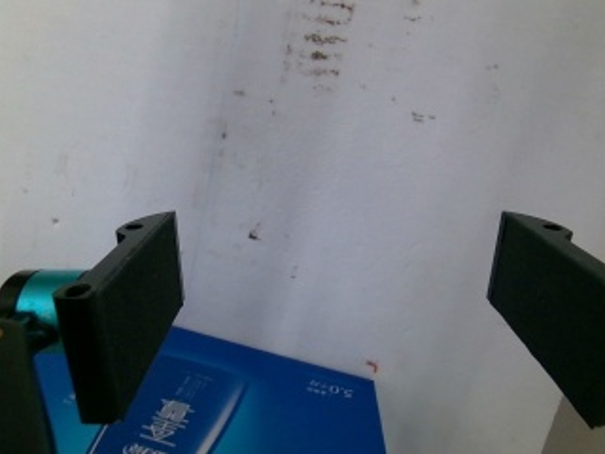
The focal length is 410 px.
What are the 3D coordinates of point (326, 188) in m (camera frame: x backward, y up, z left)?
(-0.296, 0.028, -0.017)

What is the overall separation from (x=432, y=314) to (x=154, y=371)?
19.7cm

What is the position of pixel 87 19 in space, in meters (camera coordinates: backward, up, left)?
(-0.290, 0.149, 0.154)

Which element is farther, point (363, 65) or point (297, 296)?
point (297, 296)

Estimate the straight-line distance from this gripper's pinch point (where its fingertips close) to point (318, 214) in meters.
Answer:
0.187

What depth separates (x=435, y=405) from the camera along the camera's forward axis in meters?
0.316

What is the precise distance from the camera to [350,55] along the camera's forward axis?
0.924ft

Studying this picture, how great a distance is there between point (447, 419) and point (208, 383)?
188 mm

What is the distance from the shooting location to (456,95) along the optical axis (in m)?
0.281

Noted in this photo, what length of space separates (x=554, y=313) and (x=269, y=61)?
253mm

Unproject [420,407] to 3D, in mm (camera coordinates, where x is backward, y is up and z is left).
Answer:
(-317, -140, -92)

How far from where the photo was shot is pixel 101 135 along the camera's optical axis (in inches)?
11.87

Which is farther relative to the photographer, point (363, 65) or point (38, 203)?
point (38, 203)

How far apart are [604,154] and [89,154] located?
1.205ft

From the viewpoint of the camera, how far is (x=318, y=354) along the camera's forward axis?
0.316 metres

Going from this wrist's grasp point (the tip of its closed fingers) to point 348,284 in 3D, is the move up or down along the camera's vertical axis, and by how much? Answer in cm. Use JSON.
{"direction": "down", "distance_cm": 3.7}

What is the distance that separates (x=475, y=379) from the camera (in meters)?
0.310

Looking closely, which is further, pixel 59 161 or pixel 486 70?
pixel 59 161

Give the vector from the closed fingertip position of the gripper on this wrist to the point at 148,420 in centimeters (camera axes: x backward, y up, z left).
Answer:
(-9.9, -9.5, 9.0)

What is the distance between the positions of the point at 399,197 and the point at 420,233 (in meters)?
0.030

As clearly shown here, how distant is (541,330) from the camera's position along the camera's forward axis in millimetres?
89

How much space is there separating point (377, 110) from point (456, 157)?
65 mm

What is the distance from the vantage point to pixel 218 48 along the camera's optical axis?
287 millimetres

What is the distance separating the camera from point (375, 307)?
30.7 centimetres

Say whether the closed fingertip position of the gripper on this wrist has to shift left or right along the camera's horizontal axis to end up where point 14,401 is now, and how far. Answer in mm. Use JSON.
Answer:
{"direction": "left", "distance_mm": 46}
